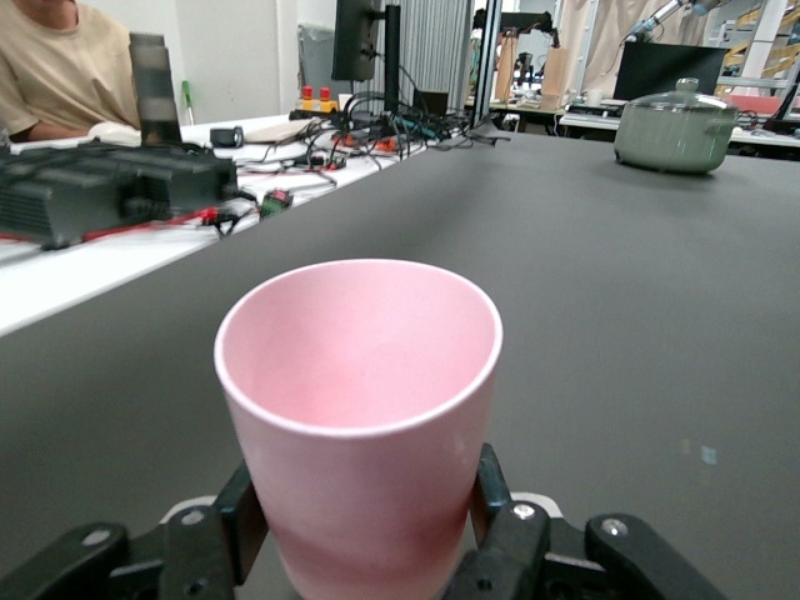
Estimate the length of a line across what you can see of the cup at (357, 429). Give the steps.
True span ≈ 5.5 cm
Endpoints: (235, 429), (484, 429)
Apparent span = 484 - 235 = 249 px
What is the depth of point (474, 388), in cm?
10.0
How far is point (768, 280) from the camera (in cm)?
50.1
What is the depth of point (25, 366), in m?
0.284
